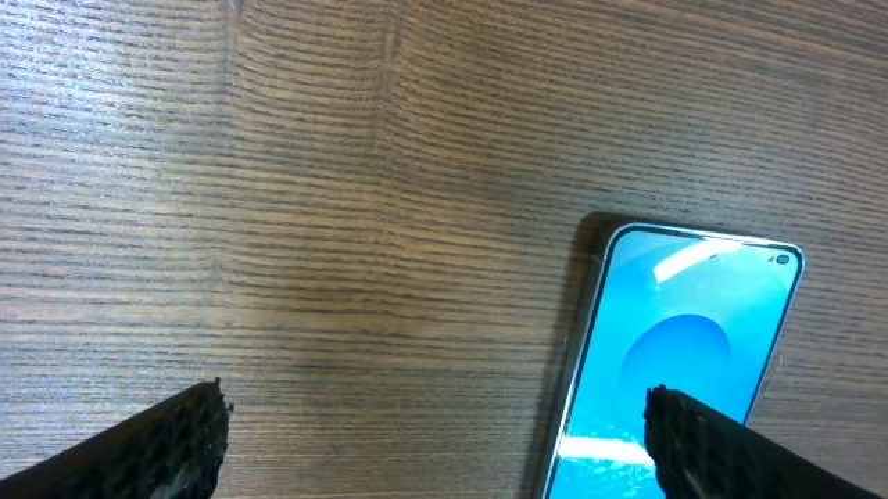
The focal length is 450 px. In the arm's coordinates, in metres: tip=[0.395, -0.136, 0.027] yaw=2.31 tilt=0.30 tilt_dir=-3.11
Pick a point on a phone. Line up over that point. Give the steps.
Phone: pixel (691, 290)
Spot straight below the gripper: (416, 336)
Gap right in the image ≈ 0.084 m
Gap up in the image ≈ 0.013 m
Image right, in the arm's axes = (cos(yaw), sin(yaw)) = (cos(2.31), sin(2.31)) = (-0.674, 0.739)
Image up, in the arm's axes = (-sin(yaw), cos(yaw)) = (-0.739, -0.674)
Move = gap right × image right + gap up × image up = 0.084 × (-0.674, 0.739) + 0.013 × (-0.739, -0.674) = (-0.066, 0.053) m
New position = tip + move = (0.395, -0.136) + (-0.066, 0.053) = (0.329, -0.083) m
Distance to move = √((-0.066)² + 0.053²) = 0.085 m
Lined up to begin with (within 0.02 m)? 0.085 ≥ 0.02, so no
